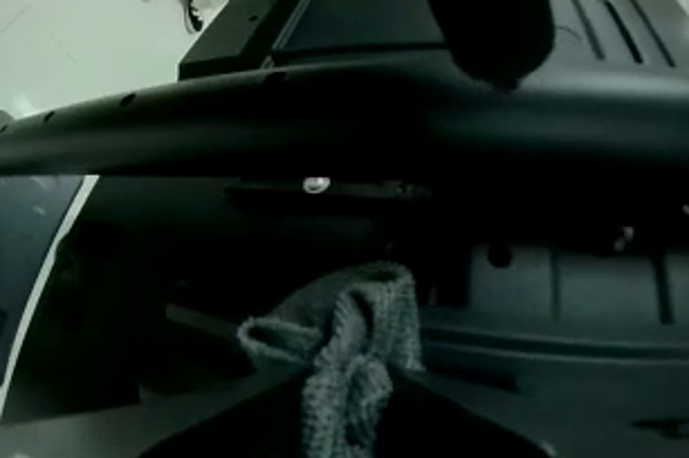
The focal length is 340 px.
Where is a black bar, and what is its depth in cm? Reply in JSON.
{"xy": [407, 115], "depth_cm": 11.1}
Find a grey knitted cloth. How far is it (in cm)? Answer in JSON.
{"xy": [351, 324], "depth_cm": 10.2}
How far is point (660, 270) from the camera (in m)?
0.11
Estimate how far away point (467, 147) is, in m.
0.11
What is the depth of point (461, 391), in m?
0.07
